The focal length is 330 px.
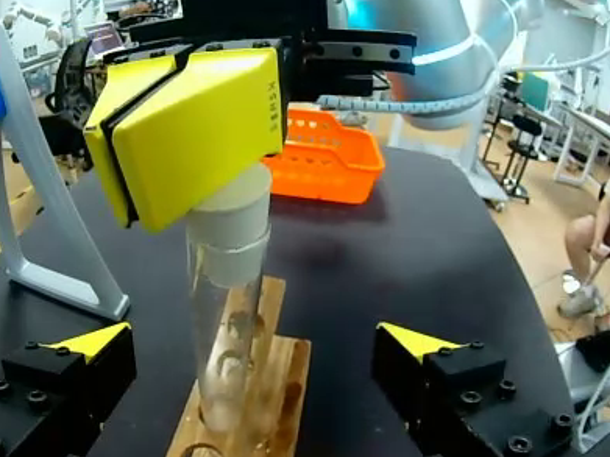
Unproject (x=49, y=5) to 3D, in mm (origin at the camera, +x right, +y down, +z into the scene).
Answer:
(-3853, -3512, 3099)

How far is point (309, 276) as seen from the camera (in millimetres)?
355

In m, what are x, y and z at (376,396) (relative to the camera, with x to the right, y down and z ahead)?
(0.065, 0.141, 0.250)

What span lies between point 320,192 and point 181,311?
0.257 meters

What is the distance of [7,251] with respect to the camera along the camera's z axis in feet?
0.796

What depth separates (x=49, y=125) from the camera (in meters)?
1.106

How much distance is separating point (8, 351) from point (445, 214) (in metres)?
0.593

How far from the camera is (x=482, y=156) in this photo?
2.915 m

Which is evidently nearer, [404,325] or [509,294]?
[404,325]

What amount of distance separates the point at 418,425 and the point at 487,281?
0.375 m

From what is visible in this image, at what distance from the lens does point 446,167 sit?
0.646m

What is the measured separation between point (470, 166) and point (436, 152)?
1.109 feet

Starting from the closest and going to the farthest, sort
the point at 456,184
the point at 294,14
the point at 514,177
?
the point at 294,14 → the point at 456,184 → the point at 514,177

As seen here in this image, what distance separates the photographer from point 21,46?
2511 mm

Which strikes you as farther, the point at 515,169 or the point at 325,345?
the point at 515,169

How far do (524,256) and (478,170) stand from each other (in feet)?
2.825

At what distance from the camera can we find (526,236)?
1918 mm

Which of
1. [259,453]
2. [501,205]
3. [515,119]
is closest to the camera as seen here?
[259,453]

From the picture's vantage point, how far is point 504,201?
2.028m

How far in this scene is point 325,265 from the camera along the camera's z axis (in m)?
0.372

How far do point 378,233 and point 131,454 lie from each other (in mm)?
372

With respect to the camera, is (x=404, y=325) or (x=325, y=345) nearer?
(x=325, y=345)

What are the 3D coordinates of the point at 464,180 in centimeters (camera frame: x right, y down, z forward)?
(32.4, -9.1, 60.9)
